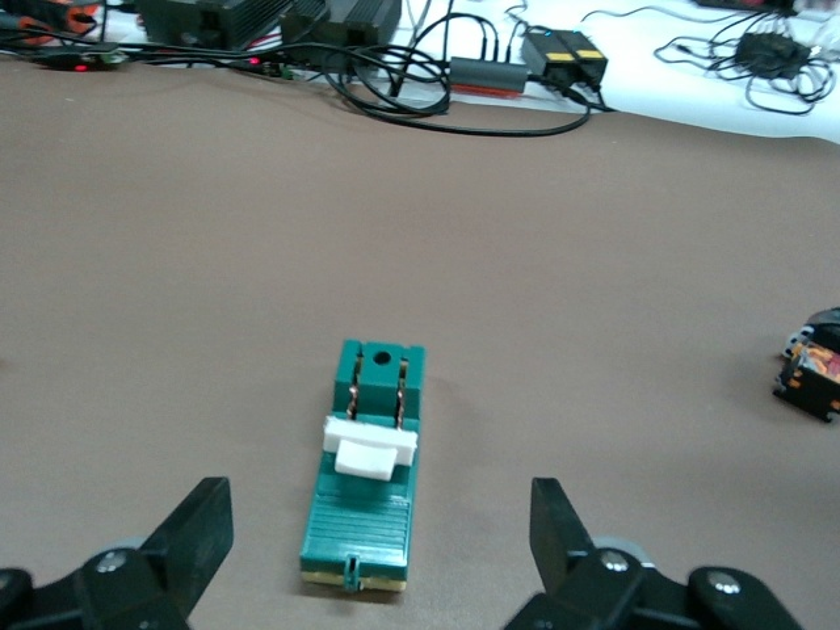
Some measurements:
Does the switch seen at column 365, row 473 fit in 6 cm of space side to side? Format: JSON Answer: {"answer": true}
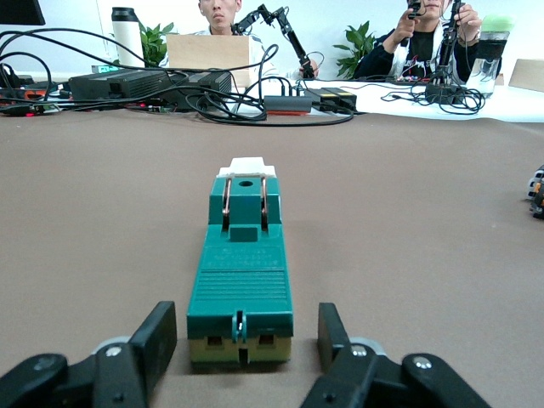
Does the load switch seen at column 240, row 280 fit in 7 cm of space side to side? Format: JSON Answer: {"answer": true}
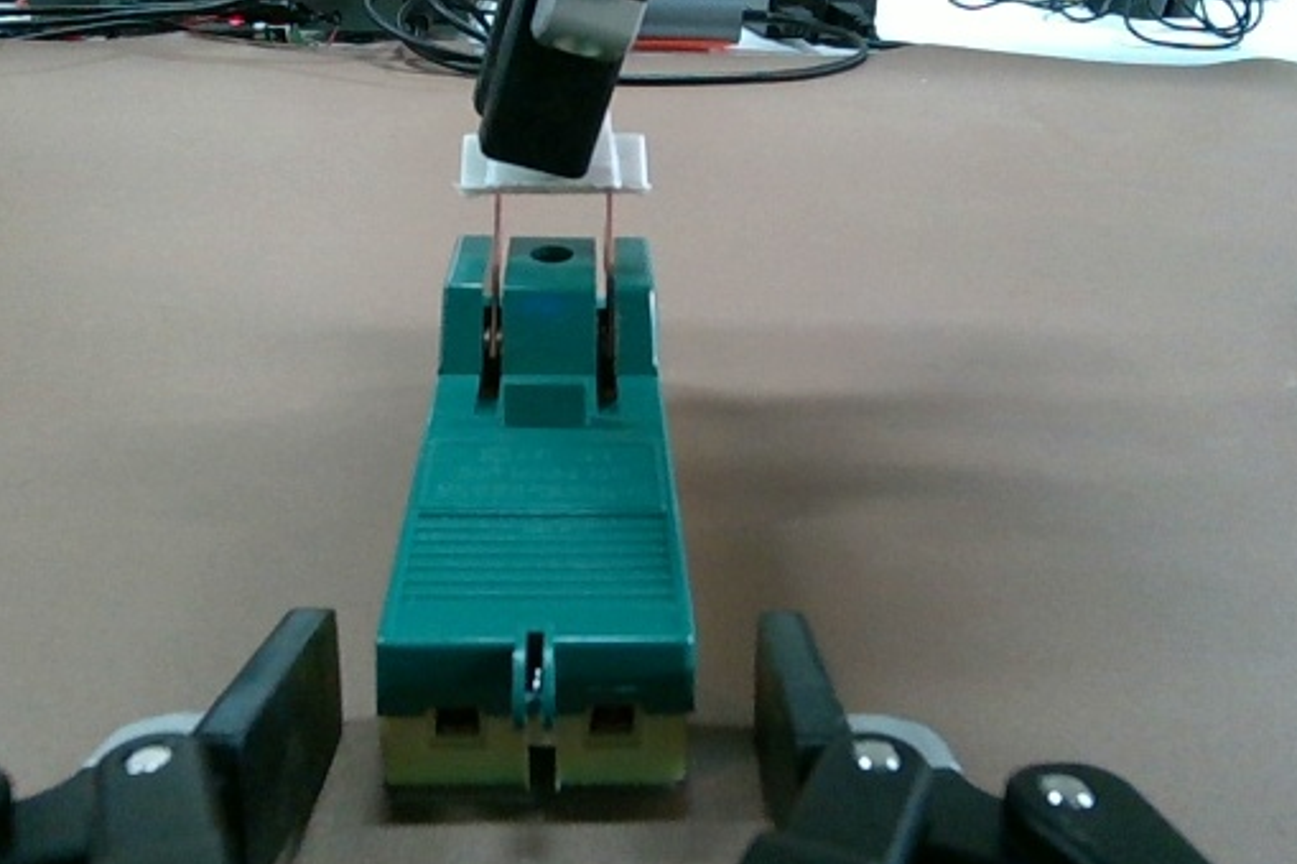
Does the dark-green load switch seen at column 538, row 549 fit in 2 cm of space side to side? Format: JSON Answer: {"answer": false}
